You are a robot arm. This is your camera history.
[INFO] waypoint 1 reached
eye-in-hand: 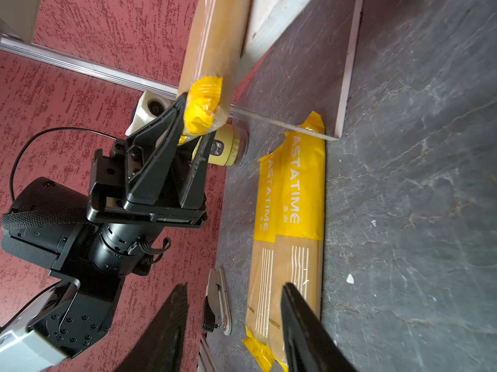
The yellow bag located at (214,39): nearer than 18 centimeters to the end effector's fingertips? yes
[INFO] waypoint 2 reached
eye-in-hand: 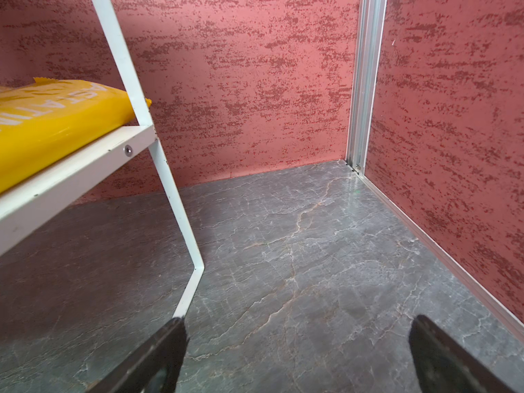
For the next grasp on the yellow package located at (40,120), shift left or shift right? left
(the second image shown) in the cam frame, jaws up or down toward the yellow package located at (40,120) up
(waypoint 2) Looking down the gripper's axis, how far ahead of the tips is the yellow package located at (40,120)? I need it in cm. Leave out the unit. 7.4
